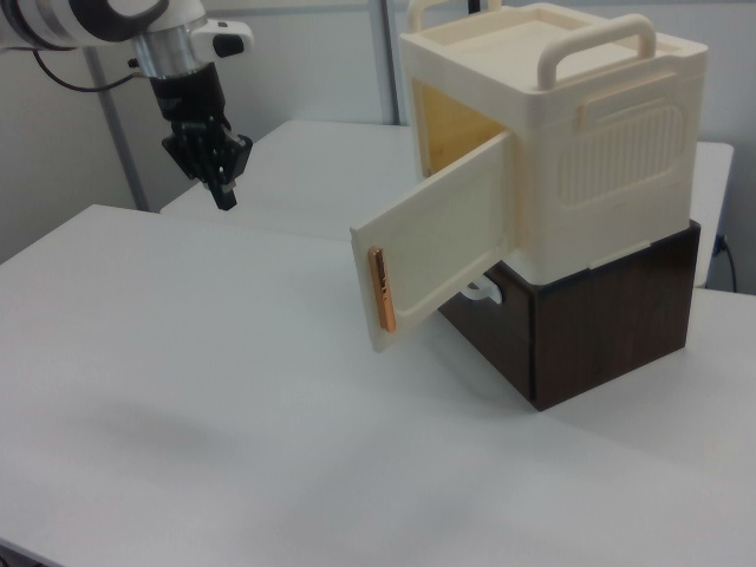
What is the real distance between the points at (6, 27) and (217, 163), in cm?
25.8
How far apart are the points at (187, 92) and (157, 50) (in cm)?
5.4
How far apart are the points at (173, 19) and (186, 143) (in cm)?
15.2
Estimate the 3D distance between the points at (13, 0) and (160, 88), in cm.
16.4
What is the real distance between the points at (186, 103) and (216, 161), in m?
0.084
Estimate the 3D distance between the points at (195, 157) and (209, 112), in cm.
7.1
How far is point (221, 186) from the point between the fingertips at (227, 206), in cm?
3.6
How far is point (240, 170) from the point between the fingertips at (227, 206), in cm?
6.1
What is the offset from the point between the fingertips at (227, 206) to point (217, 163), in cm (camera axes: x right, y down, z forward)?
-0.1, -4.6, -5.0
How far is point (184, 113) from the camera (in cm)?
80.9
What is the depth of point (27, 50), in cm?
75.3
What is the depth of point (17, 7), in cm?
68.8
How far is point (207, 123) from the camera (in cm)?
83.1
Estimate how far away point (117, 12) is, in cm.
67.4
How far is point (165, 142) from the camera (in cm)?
88.7
